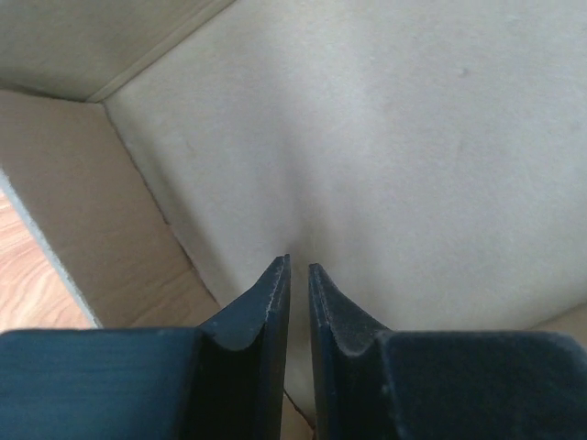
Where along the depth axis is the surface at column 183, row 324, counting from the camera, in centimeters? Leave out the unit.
13.7
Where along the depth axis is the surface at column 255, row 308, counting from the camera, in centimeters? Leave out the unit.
9.4
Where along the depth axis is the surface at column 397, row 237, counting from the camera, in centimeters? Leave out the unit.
14.9
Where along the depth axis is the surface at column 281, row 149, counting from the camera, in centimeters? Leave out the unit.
14.5
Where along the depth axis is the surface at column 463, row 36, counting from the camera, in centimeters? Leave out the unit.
13.2
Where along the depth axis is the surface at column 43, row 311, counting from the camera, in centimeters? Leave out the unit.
17.9
